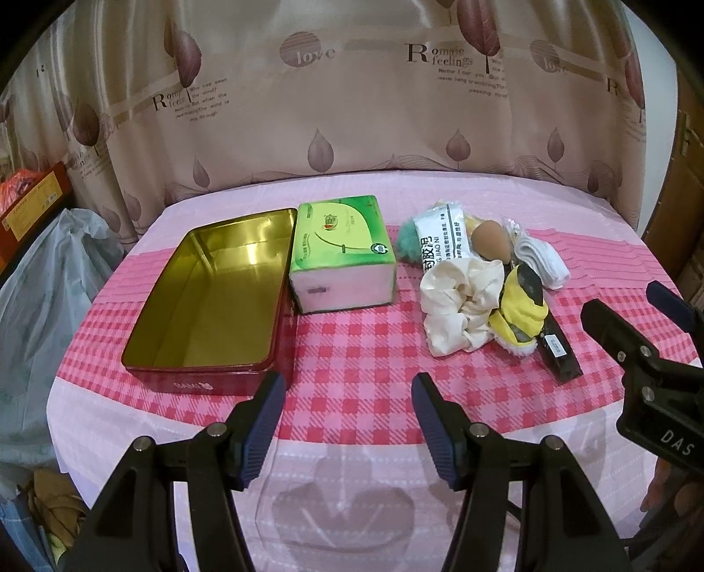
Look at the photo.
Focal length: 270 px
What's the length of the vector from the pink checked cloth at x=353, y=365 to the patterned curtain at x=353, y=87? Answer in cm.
Approximately 46.8 cm.
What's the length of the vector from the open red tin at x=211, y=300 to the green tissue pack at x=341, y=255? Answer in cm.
Approximately 18.2 cm.
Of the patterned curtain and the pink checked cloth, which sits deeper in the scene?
The patterned curtain is further away.
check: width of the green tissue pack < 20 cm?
yes
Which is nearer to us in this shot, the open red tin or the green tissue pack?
Closer: the green tissue pack
